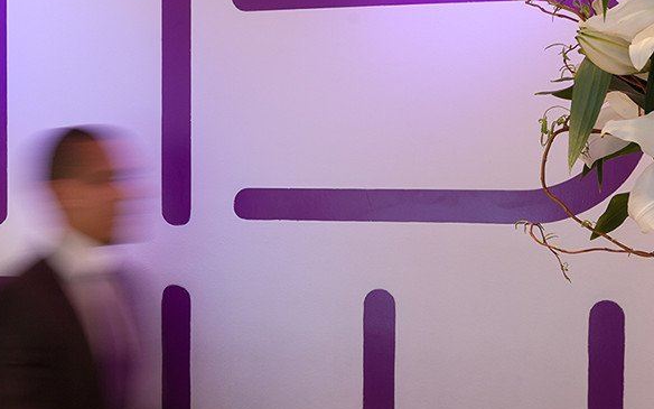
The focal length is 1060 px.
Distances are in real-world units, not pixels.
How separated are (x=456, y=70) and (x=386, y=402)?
82 centimetres

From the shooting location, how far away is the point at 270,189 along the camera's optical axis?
2.65 meters

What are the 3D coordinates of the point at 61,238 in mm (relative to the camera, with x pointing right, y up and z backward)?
(-574, -73, -2246)

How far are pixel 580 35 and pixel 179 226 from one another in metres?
1.91

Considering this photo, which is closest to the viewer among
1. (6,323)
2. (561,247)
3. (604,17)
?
(604,17)

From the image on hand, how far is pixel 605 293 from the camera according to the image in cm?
248

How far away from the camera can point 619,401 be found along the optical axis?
2.48 metres

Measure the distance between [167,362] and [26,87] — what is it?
833 mm

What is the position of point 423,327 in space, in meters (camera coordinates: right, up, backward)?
(0.23, -0.30, -2.57)

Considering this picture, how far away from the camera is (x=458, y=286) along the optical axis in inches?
100

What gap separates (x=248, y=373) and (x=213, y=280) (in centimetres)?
25

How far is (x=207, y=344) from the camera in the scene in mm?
2675

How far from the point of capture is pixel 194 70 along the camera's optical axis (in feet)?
8.79

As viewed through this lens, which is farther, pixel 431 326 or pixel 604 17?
pixel 431 326

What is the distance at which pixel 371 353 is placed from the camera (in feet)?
8.53

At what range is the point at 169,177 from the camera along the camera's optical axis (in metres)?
2.68

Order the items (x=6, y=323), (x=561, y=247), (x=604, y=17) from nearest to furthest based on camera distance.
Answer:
1. (x=604, y=17)
2. (x=6, y=323)
3. (x=561, y=247)

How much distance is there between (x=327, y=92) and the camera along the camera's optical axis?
2611 mm

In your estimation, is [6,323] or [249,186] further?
[249,186]

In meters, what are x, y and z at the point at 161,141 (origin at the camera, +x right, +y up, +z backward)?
(-0.42, 0.16, -2.69)

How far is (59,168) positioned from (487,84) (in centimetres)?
101

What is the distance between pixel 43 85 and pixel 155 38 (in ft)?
1.14

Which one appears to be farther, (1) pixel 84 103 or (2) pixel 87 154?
(1) pixel 84 103
